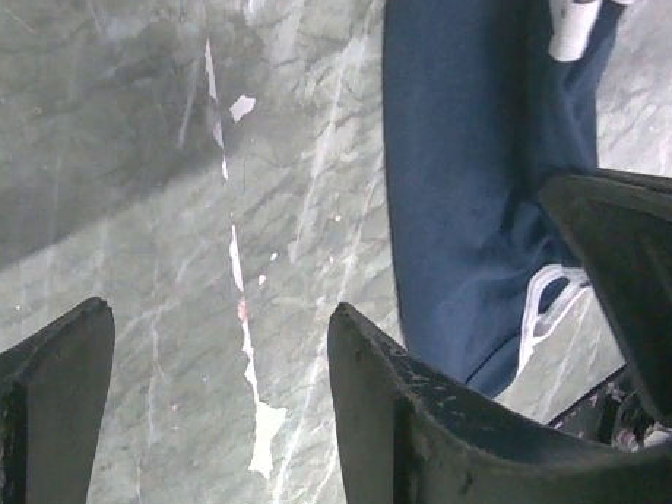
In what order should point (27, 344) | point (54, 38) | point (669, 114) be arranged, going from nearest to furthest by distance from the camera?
1. point (27, 344)
2. point (54, 38)
3. point (669, 114)

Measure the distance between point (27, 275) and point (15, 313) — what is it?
11mm

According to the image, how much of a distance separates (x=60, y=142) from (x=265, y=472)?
161 millimetres

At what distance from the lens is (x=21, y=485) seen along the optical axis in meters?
0.084

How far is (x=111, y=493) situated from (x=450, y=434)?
168 millimetres

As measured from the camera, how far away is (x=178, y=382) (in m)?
0.208

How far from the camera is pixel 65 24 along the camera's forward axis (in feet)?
0.468

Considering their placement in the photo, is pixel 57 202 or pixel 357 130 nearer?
pixel 57 202

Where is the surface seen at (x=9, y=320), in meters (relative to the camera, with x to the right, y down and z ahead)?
(-0.088, 0.019, 0.160)

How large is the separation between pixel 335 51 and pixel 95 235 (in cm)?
9.4

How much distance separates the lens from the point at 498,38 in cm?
23.5

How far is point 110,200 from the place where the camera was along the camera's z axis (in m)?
0.167

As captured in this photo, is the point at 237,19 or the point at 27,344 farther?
the point at 237,19

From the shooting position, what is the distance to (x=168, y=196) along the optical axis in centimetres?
17.9

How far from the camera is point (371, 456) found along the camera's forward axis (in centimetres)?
9.9

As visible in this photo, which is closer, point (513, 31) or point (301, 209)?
point (301, 209)

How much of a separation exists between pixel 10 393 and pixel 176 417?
5.30 inches

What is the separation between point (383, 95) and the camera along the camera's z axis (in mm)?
221

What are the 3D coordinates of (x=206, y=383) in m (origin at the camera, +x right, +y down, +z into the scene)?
(-0.045, 0.046, 0.216)

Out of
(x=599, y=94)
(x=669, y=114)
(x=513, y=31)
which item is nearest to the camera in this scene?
(x=513, y=31)

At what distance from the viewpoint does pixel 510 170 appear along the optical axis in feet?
0.869

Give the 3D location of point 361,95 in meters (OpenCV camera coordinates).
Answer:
(0.008, -0.053, 0.215)

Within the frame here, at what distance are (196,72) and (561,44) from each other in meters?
0.114
